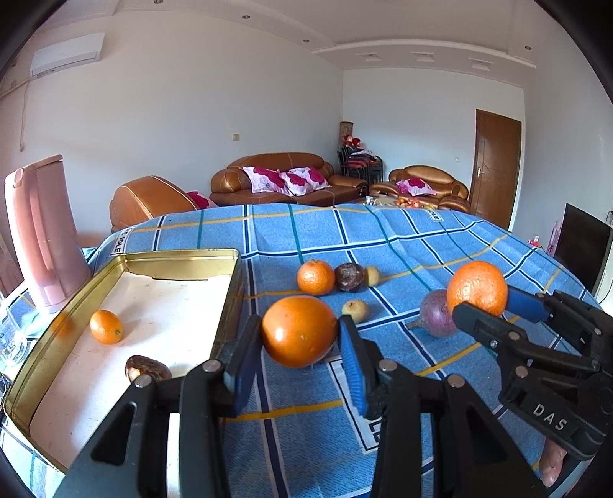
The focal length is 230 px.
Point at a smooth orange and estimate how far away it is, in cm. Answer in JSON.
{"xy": [299, 331], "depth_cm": 10.0}
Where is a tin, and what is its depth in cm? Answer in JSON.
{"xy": [184, 255], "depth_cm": 28.3}
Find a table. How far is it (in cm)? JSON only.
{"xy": [441, 245], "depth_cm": 38.2}
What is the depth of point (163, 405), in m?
0.06
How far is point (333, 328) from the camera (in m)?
0.11
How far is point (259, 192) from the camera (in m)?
2.30
